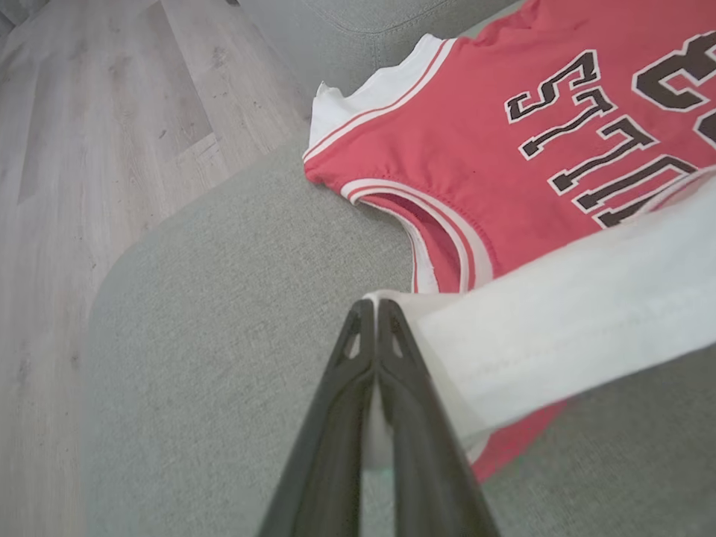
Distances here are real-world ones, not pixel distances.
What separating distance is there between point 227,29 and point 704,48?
1504mm

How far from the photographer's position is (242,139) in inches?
38.92

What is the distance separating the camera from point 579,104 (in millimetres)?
216

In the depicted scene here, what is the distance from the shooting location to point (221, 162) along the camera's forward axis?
971mm

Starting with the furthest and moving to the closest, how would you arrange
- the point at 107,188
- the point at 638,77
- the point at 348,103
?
the point at 107,188, the point at 348,103, the point at 638,77

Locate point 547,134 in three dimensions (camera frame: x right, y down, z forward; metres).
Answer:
(0.114, -0.081, 0.216)

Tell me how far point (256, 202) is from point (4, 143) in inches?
75.55

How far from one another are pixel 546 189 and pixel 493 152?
0.044 m

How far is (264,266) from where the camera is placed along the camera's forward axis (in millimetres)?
259

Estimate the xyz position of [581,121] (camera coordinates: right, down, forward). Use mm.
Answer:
(132, -87, 210)

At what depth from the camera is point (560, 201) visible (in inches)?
7.66

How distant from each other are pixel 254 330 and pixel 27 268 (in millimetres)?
1184

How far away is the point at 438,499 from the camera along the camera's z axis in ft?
0.174

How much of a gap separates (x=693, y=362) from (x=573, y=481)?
74 millimetres

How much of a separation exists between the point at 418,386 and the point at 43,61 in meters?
2.653

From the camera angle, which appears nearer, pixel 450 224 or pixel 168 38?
pixel 450 224

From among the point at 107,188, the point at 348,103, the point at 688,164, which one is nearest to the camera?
the point at 688,164

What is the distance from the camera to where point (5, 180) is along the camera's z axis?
136.3cm

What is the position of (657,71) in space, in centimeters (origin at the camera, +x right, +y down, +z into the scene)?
(18.0, -11.9, 20.8)

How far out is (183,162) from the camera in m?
1.025

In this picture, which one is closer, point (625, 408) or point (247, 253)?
point (625, 408)

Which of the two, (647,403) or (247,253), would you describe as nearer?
(647,403)

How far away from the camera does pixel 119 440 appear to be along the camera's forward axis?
0.245 meters
